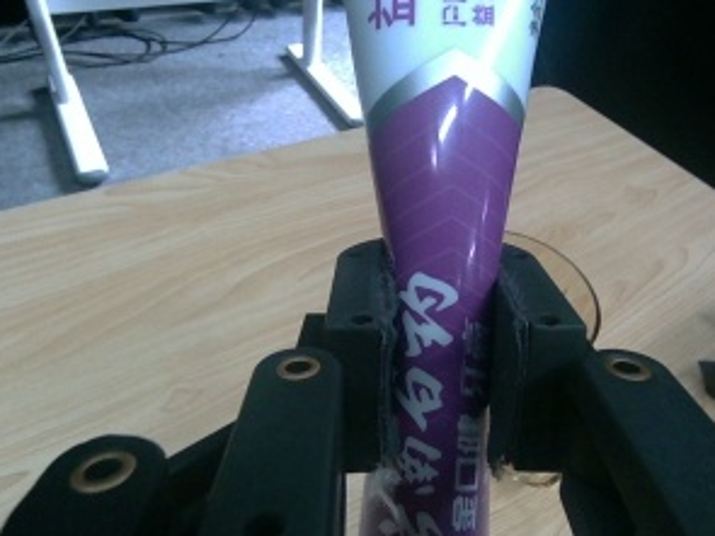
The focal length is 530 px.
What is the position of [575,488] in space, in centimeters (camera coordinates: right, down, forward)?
(3.0, 3.1, 7.2)

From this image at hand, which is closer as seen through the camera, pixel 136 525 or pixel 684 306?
pixel 136 525

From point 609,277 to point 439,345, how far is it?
1.126ft

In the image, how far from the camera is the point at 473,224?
0.080m

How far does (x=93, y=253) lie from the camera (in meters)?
0.345

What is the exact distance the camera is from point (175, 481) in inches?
2.50

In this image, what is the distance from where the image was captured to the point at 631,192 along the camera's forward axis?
0.456 meters

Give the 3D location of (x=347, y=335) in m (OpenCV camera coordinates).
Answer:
(-0.001, 0.010, 0.075)

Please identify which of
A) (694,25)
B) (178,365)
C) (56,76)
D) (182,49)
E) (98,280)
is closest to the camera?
(178,365)

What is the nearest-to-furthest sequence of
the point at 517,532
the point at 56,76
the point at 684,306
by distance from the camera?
1. the point at 517,532
2. the point at 684,306
3. the point at 56,76

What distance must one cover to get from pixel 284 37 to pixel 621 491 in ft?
6.793

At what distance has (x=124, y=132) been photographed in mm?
1429

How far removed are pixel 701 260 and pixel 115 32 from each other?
6.323ft

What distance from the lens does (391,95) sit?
7.8 centimetres

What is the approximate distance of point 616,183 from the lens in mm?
466

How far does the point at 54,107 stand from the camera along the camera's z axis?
1.477 metres

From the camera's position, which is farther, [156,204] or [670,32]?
[670,32]

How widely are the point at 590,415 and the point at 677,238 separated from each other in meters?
0.425

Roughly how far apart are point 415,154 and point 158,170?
1372mm

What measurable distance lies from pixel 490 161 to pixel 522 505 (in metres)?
0.234

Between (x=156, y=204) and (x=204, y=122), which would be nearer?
(x=156, y=204)

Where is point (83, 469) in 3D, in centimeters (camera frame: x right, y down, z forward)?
(-3.0, 2.2, 5.9)

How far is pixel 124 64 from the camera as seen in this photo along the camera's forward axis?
5.496 feet
